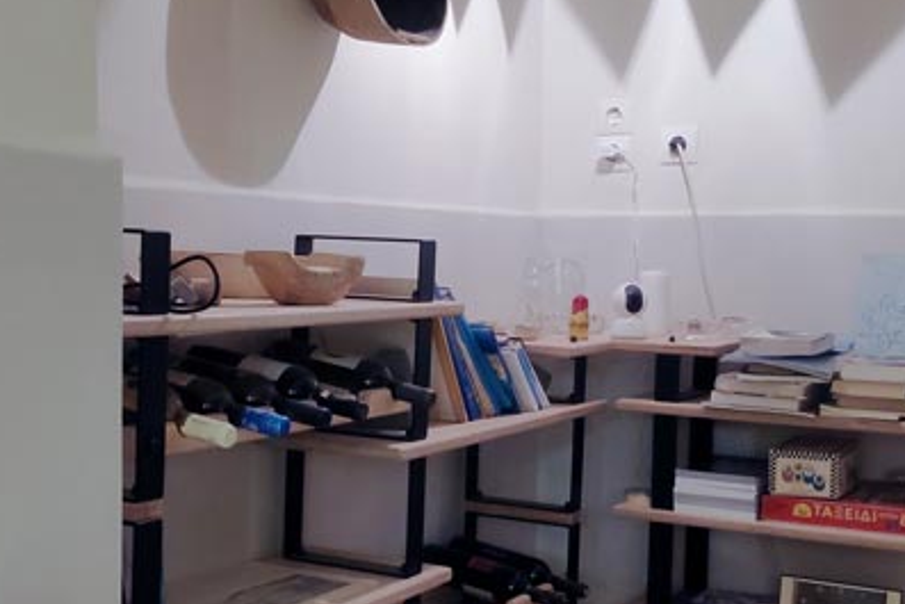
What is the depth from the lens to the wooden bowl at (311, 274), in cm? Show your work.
Edge pixels: (245, 263), (362, 270)
Real span parallel to the image plane ≈ 19.1 cm
Span in pixels = sqrt((362 - 245)^2 + (270 - 263)^2) = 117 px
Focal length ≈ 1430 px
Distance = focal length * real span / span in pixels = 1430 * 19.1 / 117 = 233.4 cm
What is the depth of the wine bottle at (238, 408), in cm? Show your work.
Edge pixels: (173, 411), (291, 418)
Real span parallel to the image plane ≈ 17.9 cm
Span in pixels = sqrt((291 - 173)^2 + (418 - 411)^2) = 118 px
Distance = focal length * real span / span in pixels = 1430 * 17.9 / 118 = 216.9 cm
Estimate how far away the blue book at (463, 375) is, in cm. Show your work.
Edge pixels: (449, 315), (477, 419)
Real span parallel to the image plane ≈ 22.1 cm
Span in pixels = sqrt((477 - 449)^2 + (419 - 315)^2) = 108 px
Distance = focal length * real span / span in pixels = 1430 * 22.1 / 108 = 292.6 cm
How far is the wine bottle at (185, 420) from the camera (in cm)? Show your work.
Edge pixels: (121, 410), (238, 429)
Real span parallel to the image plane ≈ 16.8 cm
Span in pixels = sqrt((238 - 121)^2 + (429 - 410)^2) = 119 px
Distance = focal length * real span / span in pixels = 1430 * 16.8 / 119 = 201.9 cm
